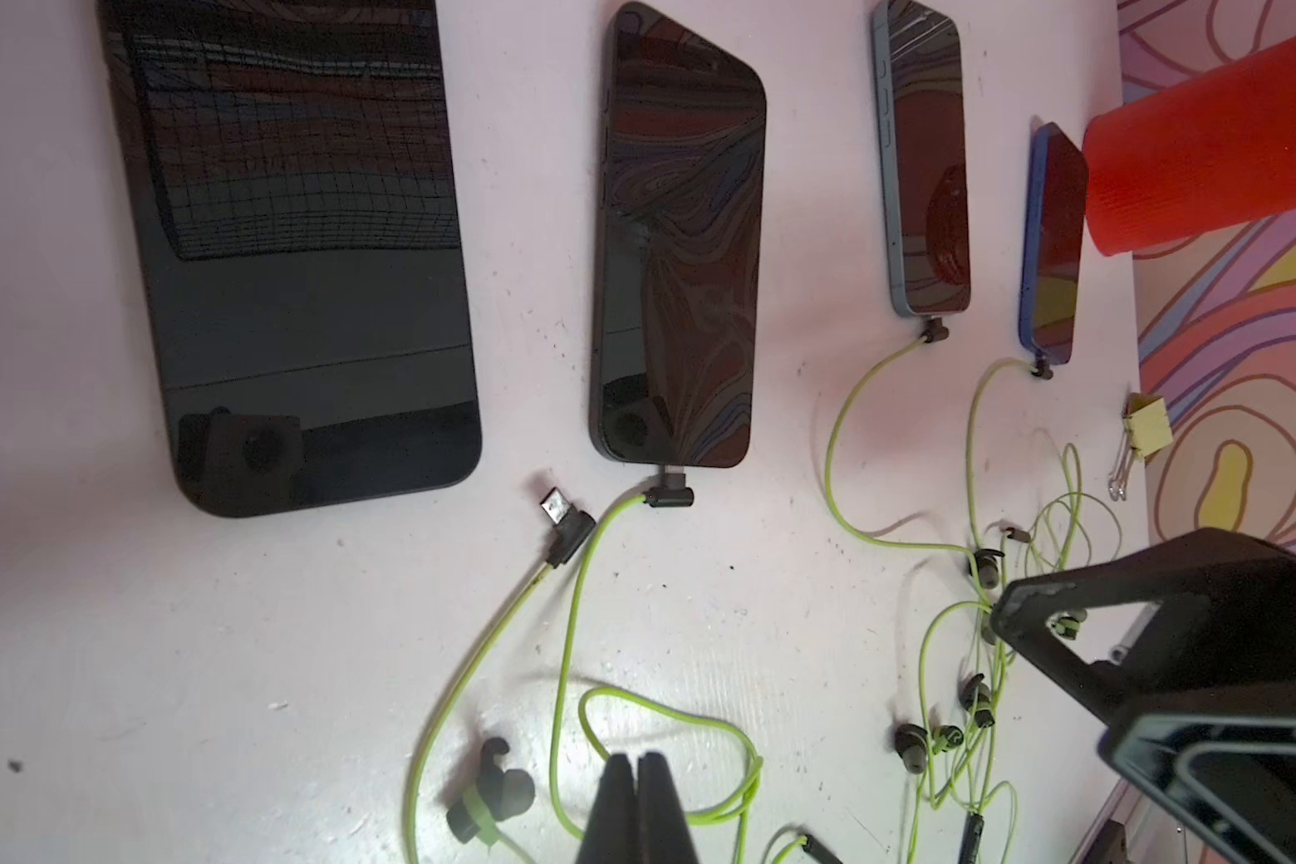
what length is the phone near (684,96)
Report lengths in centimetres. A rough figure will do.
It comes to about 15 centimetres.

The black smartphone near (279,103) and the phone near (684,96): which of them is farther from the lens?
The phone is further.

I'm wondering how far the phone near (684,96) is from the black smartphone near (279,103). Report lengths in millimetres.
Best guess: 134 millimetres.

